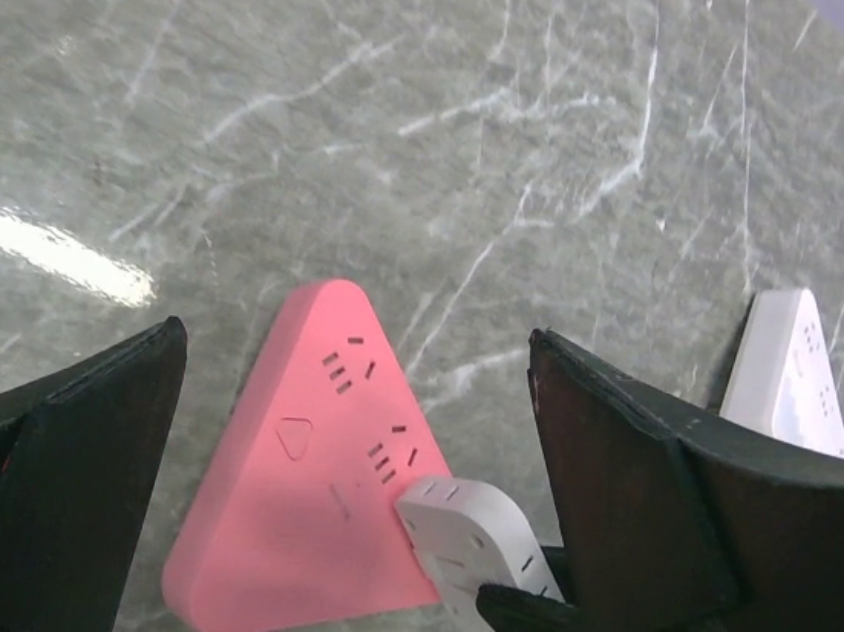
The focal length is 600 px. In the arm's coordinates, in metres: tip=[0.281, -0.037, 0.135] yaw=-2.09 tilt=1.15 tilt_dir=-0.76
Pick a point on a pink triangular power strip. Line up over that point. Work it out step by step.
Pink triangular power strip: at (291, 540)
Where the gripper would land: (232, 361)
Gap right in the picture ≈ 0.016 m
Gap up in the picture ≈ -0.066 m
Picture right, in the arm's axes = (cos(yaw), sin(yaw)) = (cos(-2.09), sin(-2.09)) = (-0.496, -0.868)
Picture up, in the arm's axes = (-sin(yaw), cos(yaw)) = (0.868, -0.496)
Move = gap right · picture right + gap up · picture up = 0.016 · (-0.496, -0.868) + (-0.066) · (0.868, -0.496) = (-0.065, 0.019) m
New position = tip + move = (0.281, -0.037) + (-0.065, 0.019) = (0.216, -0.018) m
Distance to move = √((-0.065)² + 0.019²) = 0.068 m
Already lined up (within 0.02 m)? 0.068 ≥ 0.02, so no
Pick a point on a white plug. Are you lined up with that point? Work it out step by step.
White plug: at (471, 536)
Where the gripper would land: (232, 361)
Gap right in the picture ≈ 0.068 m
Gap up in the picture ≈ -0.061 m
Picture right, in the arm's axes = (cos(yaw), sin(yaw)) = (cos(-2.09), sin(-2.09)) = (-0.496, -0.868)
Picture up, in the arm's axes = (-sin(yaw), cos(yaw)) = (0.868, -0.496)
Move = gap right · picture right + gap up · picture up = 0.068 · (-0.496, -0.868) + (-0.061) · (0.868, -0.496) = (-0.087, -0.029) m
New position = tip + move = (0.281, -0.037) + (-0.087, -0.029) = (0.194, -0.066) m
Distance to move = √((-0.087)² + (-0.029)²) = 0.092 m
Lined up (within 0.02 m)? 0.092 ≥ 0.02, so no
